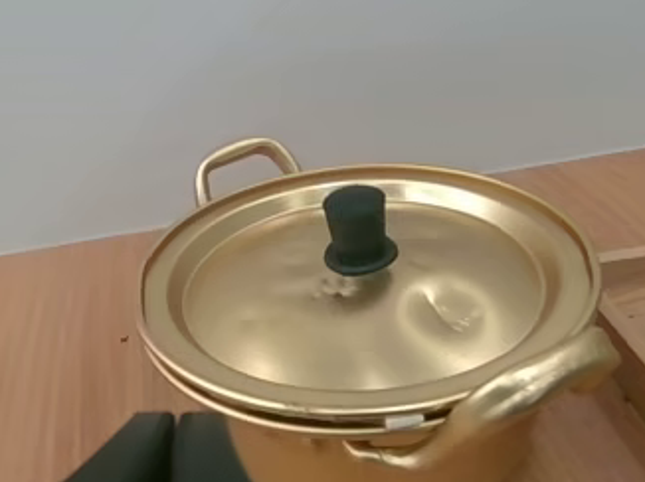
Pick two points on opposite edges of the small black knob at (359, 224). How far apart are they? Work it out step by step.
Real size ~ 3.2 cm
Endpoints: (358, 186), (361, 273)
Size in the image = sqrt((361 - 358)**2 + (273 - 186)**2) = 87 px
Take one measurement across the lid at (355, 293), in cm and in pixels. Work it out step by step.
Real size ~ 16.3 cm
Endpoints: (141, 293), (598, 293)
Size in the image = 598 - 141 = 457 px
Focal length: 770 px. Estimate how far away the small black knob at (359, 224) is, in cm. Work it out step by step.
Distance = focal length * real size / size in the image = 770 * 3.2 / 87 = 28.3 cm
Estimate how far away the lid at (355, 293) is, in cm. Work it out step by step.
Distance = focal length * real size / size in the image = 770 * 16.3 / 457 = 27.5 cm
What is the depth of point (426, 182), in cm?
34.3
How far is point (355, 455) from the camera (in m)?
0.232
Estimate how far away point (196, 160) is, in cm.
47.8
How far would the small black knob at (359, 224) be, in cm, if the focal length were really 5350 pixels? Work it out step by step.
Distance = focal length * real size / size in the image = 5350 * 3.2 / 87 = 196.8 cm
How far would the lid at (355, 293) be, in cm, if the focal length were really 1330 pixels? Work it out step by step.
Distance = focal length * real size / size in the image = 1330 * 16.3 / 457 = 47.4 cm
